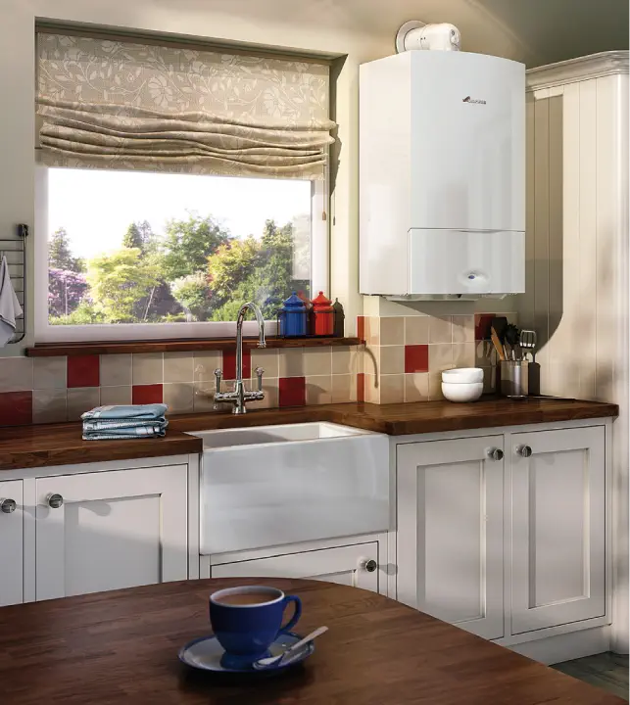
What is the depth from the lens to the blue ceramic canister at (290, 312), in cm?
377.1
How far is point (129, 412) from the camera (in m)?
2.908
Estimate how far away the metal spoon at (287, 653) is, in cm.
118.1
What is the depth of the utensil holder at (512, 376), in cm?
390.2
